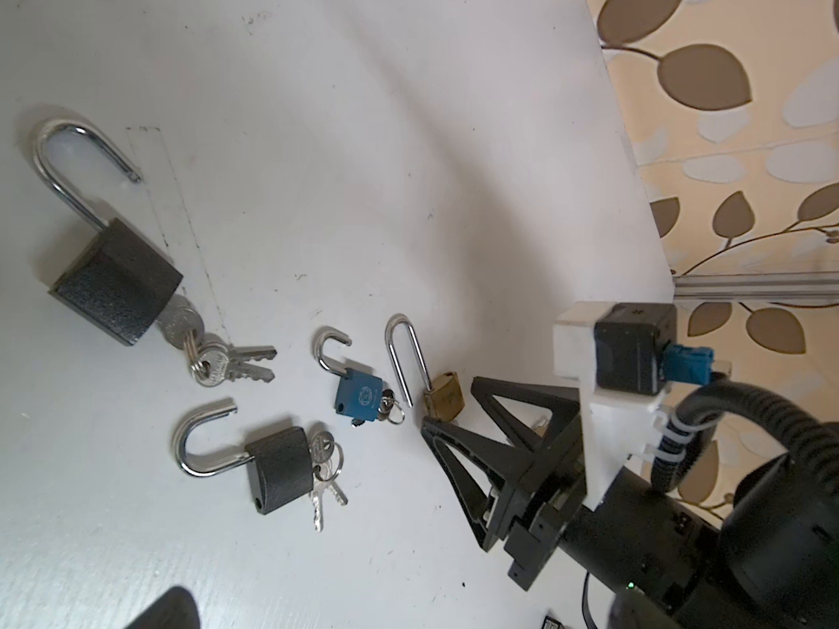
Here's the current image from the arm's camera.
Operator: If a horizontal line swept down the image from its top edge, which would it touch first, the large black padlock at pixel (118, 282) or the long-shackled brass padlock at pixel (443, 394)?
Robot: The large black padlock
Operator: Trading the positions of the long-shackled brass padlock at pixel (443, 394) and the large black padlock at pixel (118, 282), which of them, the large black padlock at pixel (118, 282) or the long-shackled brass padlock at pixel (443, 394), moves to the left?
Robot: The long-shackled brass padlock
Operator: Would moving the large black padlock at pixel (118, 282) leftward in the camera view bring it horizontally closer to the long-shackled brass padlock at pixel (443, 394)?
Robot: No
